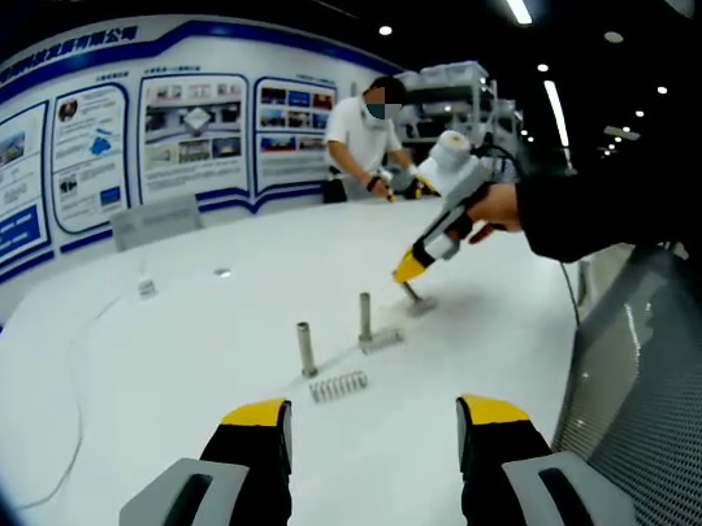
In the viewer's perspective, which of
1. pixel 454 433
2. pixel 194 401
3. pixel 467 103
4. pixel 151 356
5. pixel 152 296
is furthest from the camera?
pixel 467 103

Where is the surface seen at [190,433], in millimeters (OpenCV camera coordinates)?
(-141, 143, 174)

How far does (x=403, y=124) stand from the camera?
2522mm

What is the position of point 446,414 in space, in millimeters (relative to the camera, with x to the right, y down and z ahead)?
(79, 129, 198)

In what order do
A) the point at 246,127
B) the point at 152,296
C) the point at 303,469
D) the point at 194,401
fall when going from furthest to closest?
the point at 246,127 > the point at 152,296 > the point at 194,401 > the point at 303,469

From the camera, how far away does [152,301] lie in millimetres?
402

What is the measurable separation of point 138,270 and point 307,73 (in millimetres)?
2492

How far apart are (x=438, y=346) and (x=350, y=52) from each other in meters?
3.284

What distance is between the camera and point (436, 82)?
212.5 centimetres

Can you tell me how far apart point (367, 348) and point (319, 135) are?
8.656 ft

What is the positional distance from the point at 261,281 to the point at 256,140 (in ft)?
6.749

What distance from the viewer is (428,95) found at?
241.7 centimetres

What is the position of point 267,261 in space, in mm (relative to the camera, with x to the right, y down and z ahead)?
(-182, -4, 581)

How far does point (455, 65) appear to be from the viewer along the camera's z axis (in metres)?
1.937

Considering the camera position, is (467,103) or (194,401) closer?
(194,401)

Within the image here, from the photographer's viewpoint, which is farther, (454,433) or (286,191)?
(286,191)

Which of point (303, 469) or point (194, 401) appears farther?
point (194, 401)

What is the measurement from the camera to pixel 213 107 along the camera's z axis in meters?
1.747

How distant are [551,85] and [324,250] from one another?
479.7cm

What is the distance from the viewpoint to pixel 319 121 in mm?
2481

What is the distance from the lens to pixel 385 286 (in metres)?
0.450

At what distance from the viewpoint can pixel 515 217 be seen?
27.9 cm

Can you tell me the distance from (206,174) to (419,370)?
2192 mm
